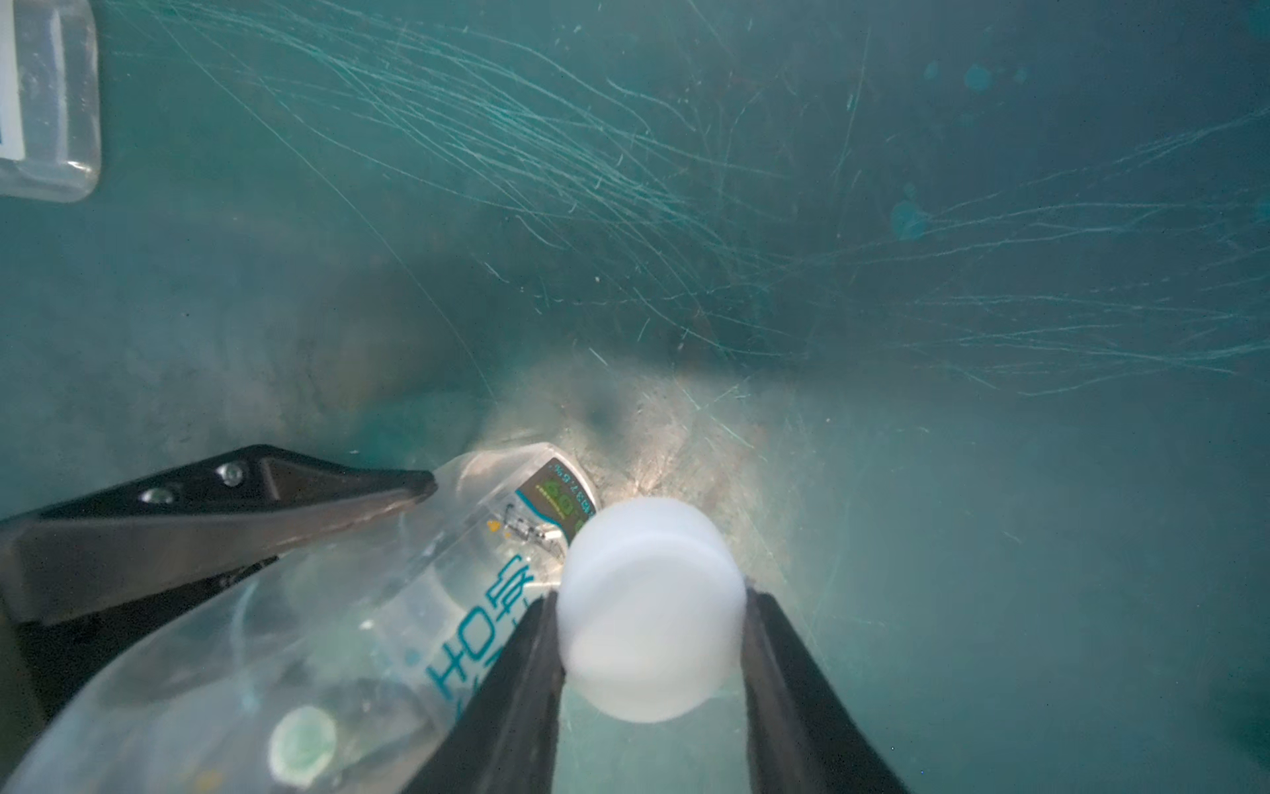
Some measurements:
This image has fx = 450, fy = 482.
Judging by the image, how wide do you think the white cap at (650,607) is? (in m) 0.037 m
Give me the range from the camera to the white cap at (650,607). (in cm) 8.7 cm
